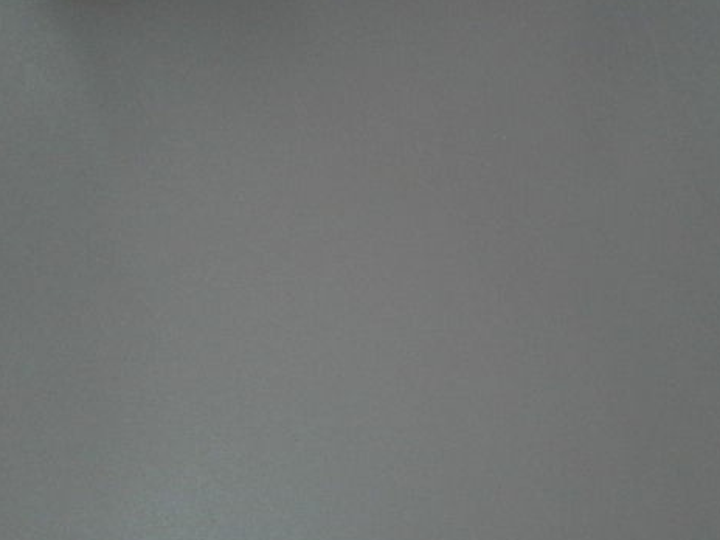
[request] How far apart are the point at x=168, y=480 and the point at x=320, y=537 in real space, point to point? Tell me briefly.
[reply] The point at x=320, y=537 lies at a distance from the point at x=168, y=480 of about 0.075m.
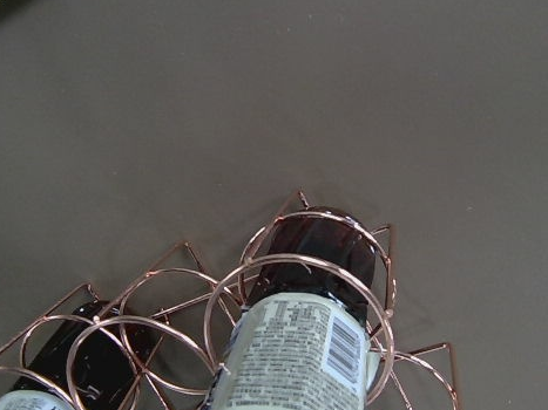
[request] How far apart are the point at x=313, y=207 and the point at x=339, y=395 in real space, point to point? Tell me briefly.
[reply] The point at x=339, y=395 lies at a distance from the point at x=313, y=207 of about 0.154m.
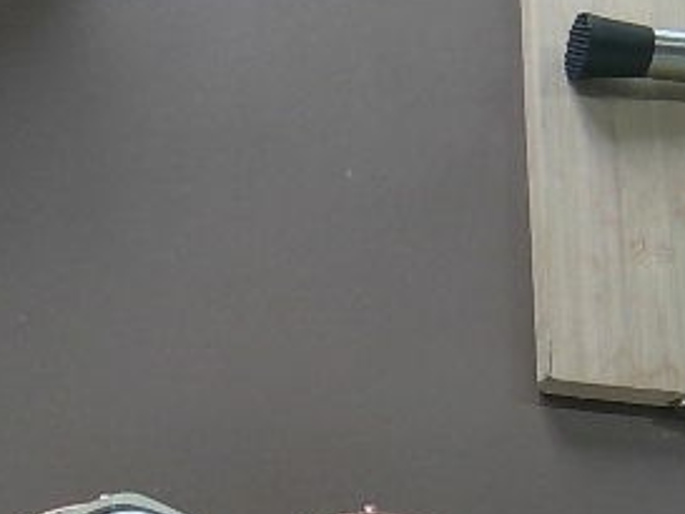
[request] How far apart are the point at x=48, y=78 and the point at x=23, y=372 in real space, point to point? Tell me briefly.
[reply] The point at x=23, y=372 lies at a distance from the point at x=48, y=78 of about 0.166m.
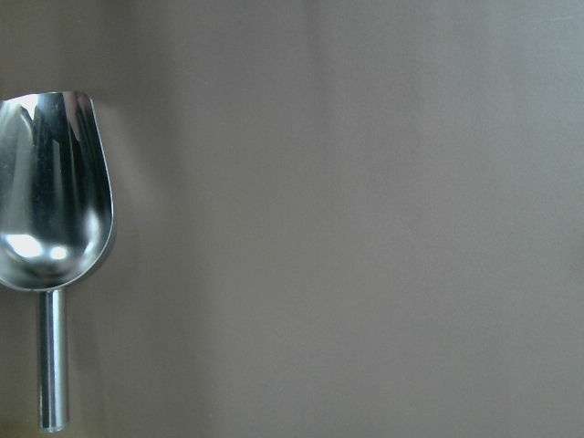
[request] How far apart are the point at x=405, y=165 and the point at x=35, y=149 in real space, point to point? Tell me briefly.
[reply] The point at x=35, y=149 lies at a distance from the point at x=405, y=165 of about 0.280m.
